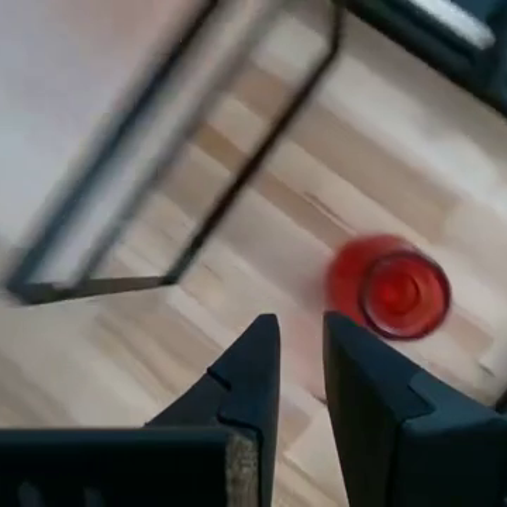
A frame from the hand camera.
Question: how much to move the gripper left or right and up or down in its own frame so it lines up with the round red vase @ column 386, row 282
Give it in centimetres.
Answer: Right: 5.5 cm, down: 3.8 cm.

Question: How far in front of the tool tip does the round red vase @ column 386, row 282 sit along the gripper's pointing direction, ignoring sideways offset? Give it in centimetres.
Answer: Roughly 11.4 cm.

